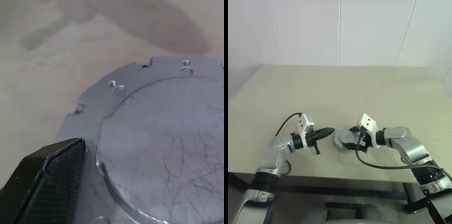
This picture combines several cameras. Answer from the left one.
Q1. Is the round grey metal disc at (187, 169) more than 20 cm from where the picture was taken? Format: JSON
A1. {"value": false}

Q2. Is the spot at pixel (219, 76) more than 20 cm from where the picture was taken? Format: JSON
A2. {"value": false}

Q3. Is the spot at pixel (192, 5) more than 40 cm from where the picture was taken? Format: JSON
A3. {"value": false}

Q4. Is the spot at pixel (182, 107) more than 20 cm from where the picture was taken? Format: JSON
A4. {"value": false}

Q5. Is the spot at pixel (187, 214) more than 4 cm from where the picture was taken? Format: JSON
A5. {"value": true}

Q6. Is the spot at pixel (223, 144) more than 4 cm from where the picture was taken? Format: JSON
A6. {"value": true}

